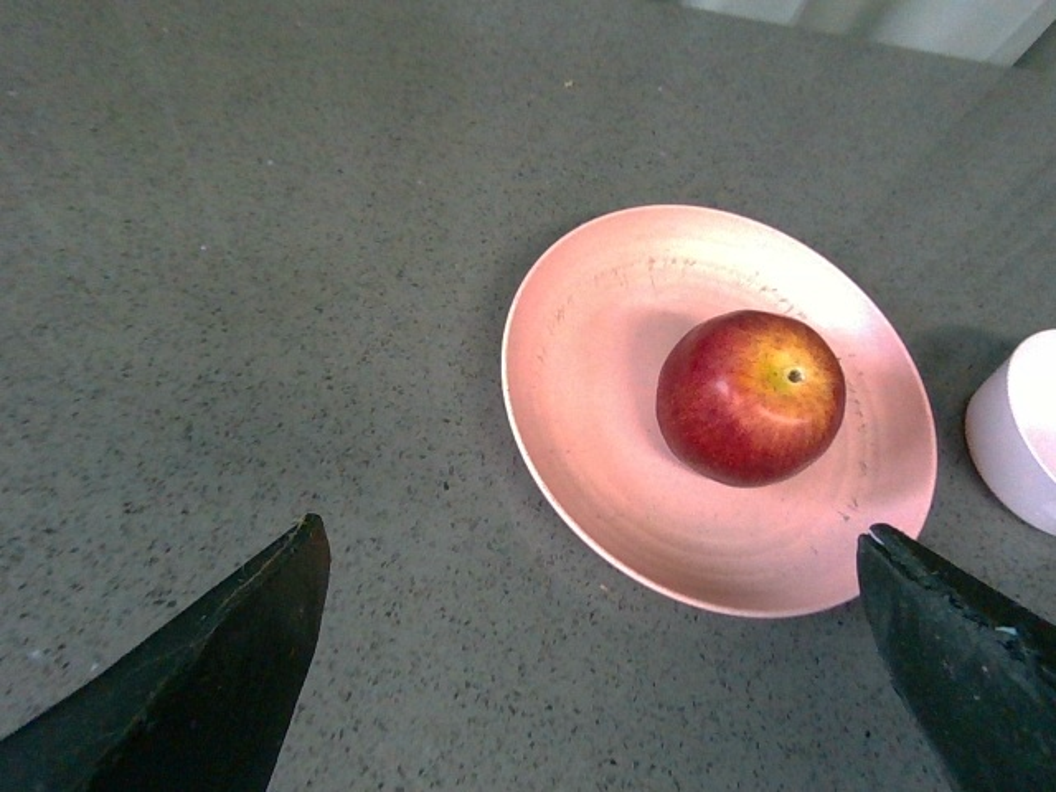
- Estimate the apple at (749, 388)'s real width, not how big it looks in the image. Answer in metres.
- 0.079 metres
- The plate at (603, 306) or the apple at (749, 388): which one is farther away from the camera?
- The plate
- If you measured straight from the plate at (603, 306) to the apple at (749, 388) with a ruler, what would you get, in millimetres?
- 109 millimetres
